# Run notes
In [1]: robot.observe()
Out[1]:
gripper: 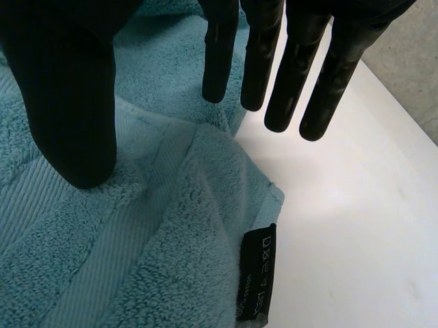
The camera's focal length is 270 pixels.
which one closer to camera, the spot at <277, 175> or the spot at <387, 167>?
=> the spot at <277, 175>
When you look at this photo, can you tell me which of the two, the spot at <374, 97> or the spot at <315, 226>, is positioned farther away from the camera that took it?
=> the spot at <374, 97>
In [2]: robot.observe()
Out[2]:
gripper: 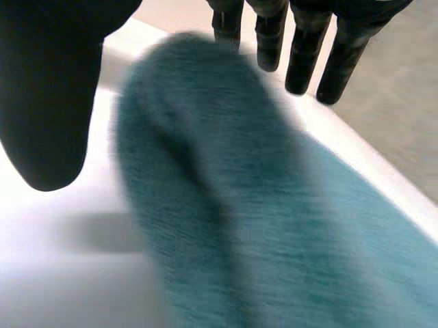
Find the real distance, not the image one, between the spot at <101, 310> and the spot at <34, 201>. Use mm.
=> 87 mm
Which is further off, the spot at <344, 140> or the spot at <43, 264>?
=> the spot at <344, 140>
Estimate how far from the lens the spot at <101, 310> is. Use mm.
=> 149 mm
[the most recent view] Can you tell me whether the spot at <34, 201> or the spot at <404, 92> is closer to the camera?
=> the spot at <34, 201>
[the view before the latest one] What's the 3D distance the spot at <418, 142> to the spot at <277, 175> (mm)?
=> 353 mm
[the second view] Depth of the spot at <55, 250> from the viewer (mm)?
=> 163 mm
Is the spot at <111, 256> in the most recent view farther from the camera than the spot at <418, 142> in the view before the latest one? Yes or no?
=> no
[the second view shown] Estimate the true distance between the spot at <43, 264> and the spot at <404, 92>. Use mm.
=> 750 mm
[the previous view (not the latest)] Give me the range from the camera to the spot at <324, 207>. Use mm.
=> 212 mm
